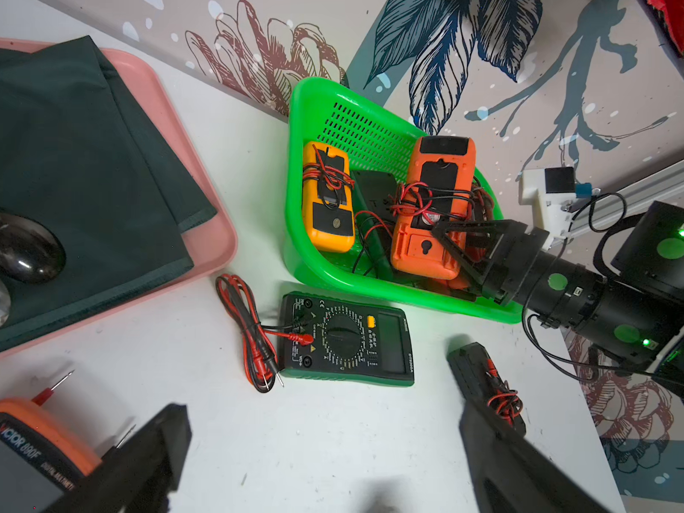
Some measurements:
Using the camera axes x right, y down, z forward, what are the x, y, z coordinates of the green multimeter in cm? (3.9, 10.0, 31.5)
Tell me the coordinates of the red meter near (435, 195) in the camera's frame of reference, where the axes are x right, y down, z forward, in cm. (12.7, -6.0, 33.5)
